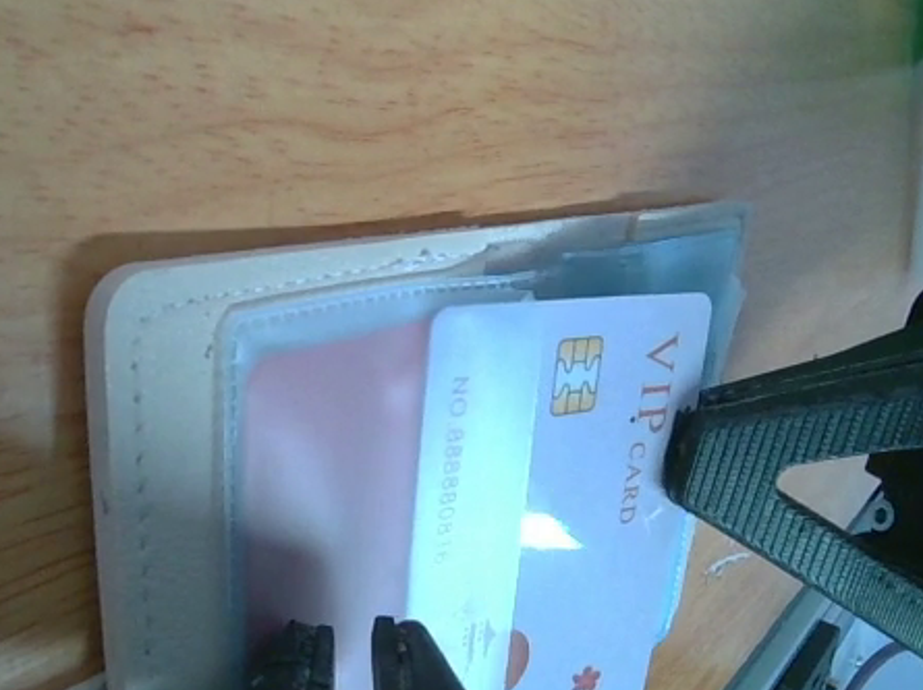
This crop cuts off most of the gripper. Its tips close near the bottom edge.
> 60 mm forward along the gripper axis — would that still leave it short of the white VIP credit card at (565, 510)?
No.
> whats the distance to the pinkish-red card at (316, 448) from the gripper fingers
1.1 in.
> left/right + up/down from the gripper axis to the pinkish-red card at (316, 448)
Left 0.2 in, up 1.0 in.
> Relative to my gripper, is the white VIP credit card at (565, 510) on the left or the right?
Right.
